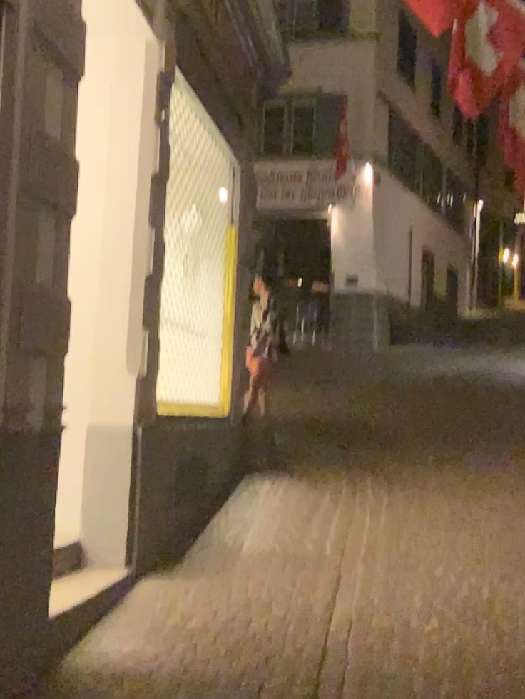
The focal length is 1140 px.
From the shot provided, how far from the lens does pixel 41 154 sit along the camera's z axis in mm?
4115

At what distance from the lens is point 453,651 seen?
4922 millimetres

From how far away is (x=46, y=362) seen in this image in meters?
4.25

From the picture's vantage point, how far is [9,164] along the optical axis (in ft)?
12.8

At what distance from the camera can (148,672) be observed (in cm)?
453

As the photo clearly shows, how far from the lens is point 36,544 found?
4.29 meters

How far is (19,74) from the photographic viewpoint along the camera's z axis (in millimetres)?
3928
